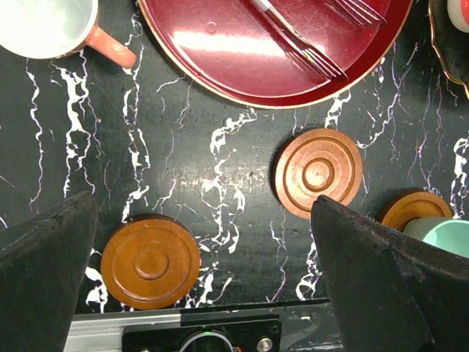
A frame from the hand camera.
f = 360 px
Operator: To get to the red tray at <213, 33>, does the teal cup at <459, 237> need to travel up or down in the frame?
Robot: up
Operator: Horizontal direction for moving the red tray at <213, 33> to the teal cup at <459, 237>? (left/right)
Robot: right
